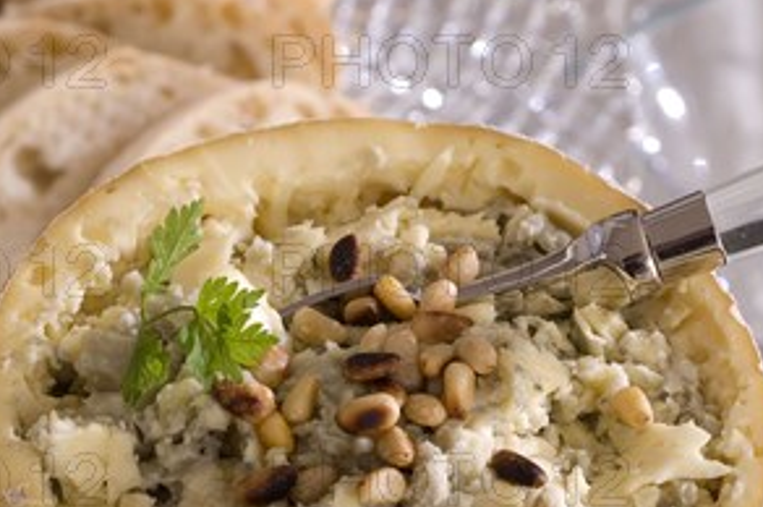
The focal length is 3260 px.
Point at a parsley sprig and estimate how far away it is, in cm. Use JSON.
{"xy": [205, 322], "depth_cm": 54.1}
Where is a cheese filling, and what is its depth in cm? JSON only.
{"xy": [393, 471], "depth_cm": 53.4}
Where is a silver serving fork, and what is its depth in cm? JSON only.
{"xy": [696, 226], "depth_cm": 55.3}
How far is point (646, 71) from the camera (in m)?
0.97
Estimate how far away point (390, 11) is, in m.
1.02
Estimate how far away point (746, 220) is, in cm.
60.0
